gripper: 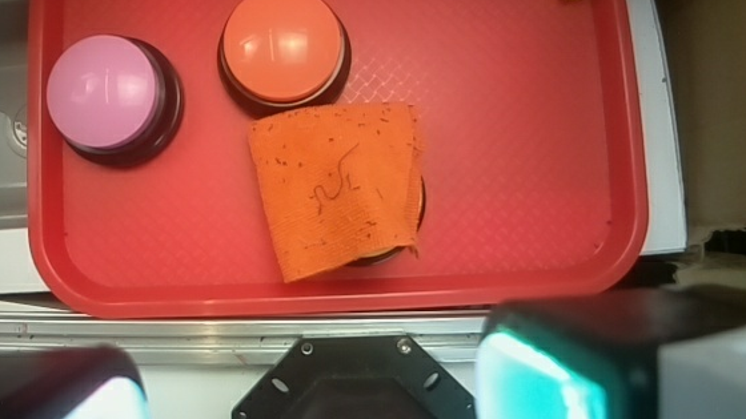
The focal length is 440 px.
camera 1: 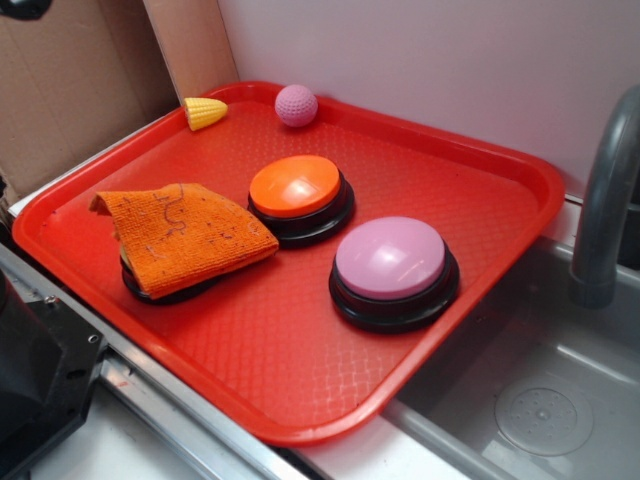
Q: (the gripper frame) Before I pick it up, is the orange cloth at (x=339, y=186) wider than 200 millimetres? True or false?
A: false
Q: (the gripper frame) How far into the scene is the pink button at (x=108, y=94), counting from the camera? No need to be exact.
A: about 265 millimetres
